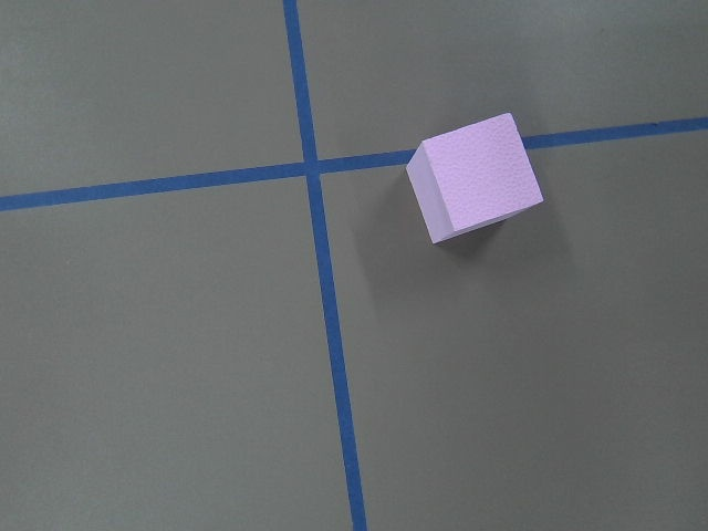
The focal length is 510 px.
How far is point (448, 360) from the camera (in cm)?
37.0
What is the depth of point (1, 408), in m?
0.346
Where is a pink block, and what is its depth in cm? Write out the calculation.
Position in the image: (472, 179)
Edges: (417, 196), (526, 157)
Size in pixels = sqrt((526 - 417)**2 + (196 - 157)**2) = 116 px
Real size ~ 7.6 cm
Distance from the camera = focal length * real size / size in pixels = 510 * 7.6 / 116 = 33.4 cm
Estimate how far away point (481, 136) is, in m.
0.315
